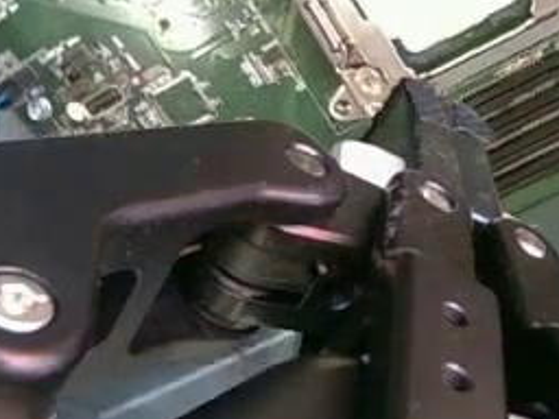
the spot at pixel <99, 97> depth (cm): 28
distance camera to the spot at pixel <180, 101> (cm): 29
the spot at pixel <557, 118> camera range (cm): 27
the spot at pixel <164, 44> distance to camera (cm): 28
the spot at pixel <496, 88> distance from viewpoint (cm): 27
